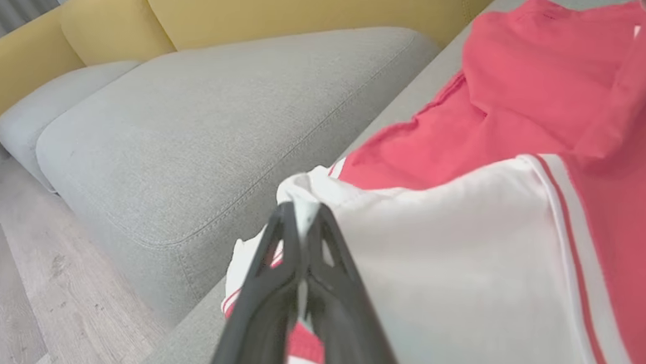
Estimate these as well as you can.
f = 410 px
- How long would a straight line from the point at (350, 102) to the point at (85, 330) be in m?
- 0.833m
- If you stretched a string from the point at (100, 58) straight to the point at (247, 202), how long would it be in m?
- 1.941m
- How far away does the point at (333, 134) sit from the point where this was shot in m?
- 0.521m
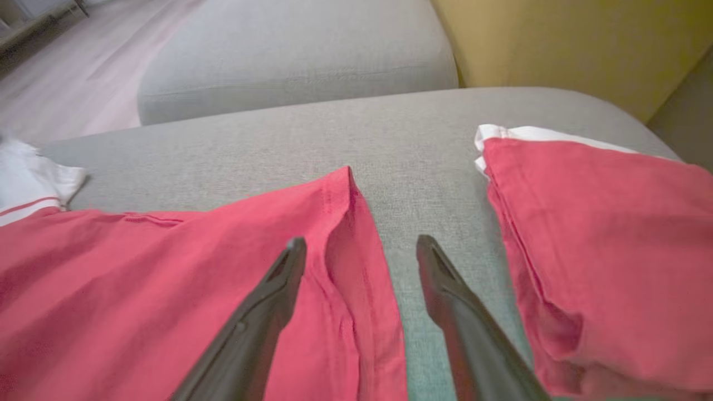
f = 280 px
- How long would a straight line from the grey cushion at pixel (289, 55) to the point at (205, 126) be in m?
- 0.201m
- If you stretched a string from the point at (574, 55) straight to the point at (236, 236), how long would it be in m?
- 0.460m
- How far away does the grey cushion at pixel (289, 55) sit from the point where this was shot in m?
- 0.414m
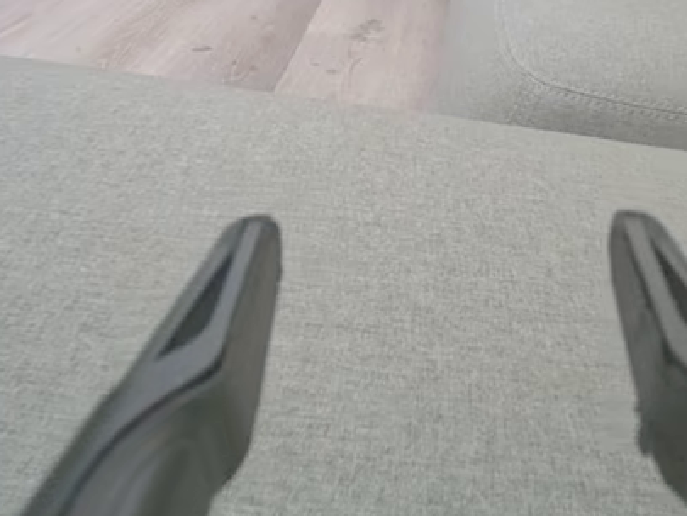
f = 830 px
- How long would a straight line from the point at (582, 201) to the point at (382, 252) be in m?
- 0.104m
- If you stretched a string from the point at (209, 415) straight to the point at (540, 206), how long would it be in m?
- 0.273m
- How far away does the point at (582, 201) sit from the point where this was shot in m?
- 0.347m
